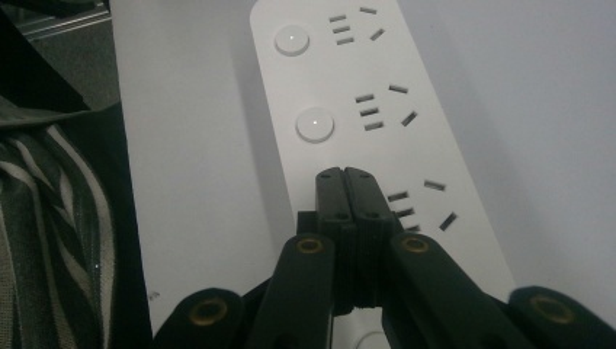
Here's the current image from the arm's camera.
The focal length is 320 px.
Is the distance from the camera to the surface at column 76, row 274 greater than the distance to the surface at column 253, row 271?
yes
How long would a straight line from the surface at column 60, row 77 to the surface at column 526, row 185 be?
471 millimeters
What distance is the surface at column 60, row 77 from the camera at?
372 millimeters
Depth-wise, how much farther is the surface at column 58, row 76 than the surface at column 526, row 185?
224 millimeters
How far is the surface at column 50, row 188 from me, looking through this camera?
229 millimeters
What distance is the surface at column 538, row 15 from the camera at?
175 millimeters
